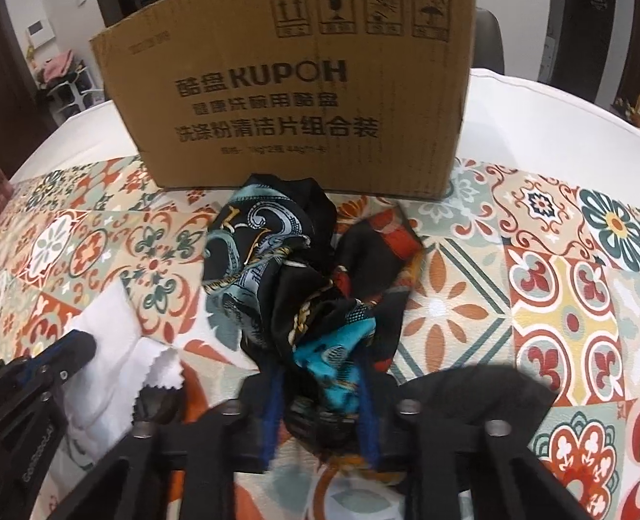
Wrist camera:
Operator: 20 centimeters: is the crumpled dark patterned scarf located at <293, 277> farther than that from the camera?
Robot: No.
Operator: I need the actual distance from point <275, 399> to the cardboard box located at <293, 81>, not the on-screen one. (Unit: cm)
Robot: It's about 14.9 centimeters.
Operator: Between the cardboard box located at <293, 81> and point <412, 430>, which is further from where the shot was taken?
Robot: The cardboard box located at <293, 81> lies farther out.
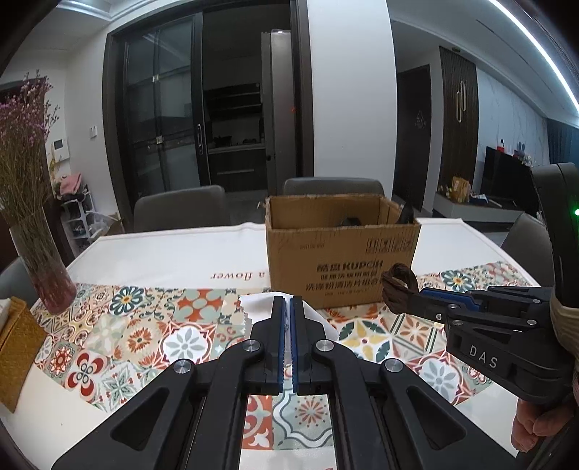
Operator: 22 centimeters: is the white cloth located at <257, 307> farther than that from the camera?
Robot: No.
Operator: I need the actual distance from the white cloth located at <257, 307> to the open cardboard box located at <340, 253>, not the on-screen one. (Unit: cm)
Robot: It's about 20.3 centimeters.
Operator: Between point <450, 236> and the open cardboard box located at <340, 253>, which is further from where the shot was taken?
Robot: Point <450, 236> lies farther out.
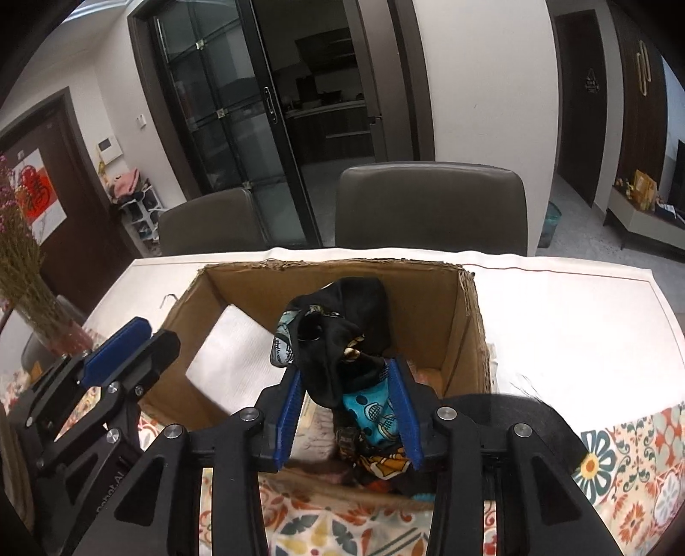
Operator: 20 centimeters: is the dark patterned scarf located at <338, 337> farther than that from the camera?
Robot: No.
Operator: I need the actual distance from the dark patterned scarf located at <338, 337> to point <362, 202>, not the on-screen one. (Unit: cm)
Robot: It's about 40.9 centimeters.
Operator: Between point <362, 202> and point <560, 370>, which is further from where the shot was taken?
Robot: Point <362, 202> lies farther out.
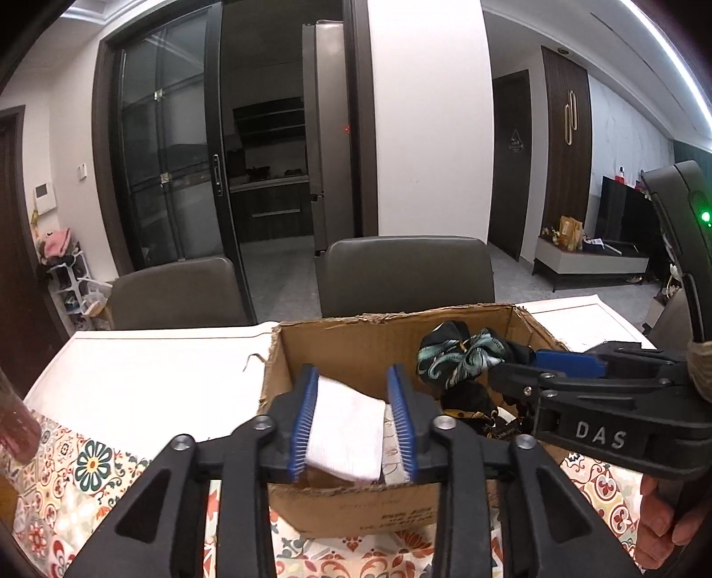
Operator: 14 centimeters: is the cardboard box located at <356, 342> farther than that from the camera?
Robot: Yes.
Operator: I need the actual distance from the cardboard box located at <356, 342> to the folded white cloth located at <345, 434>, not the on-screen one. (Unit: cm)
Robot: It's about 8.2 centimeters.
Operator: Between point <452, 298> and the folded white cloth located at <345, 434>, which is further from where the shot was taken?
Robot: Point <452, 298> lies farther out.
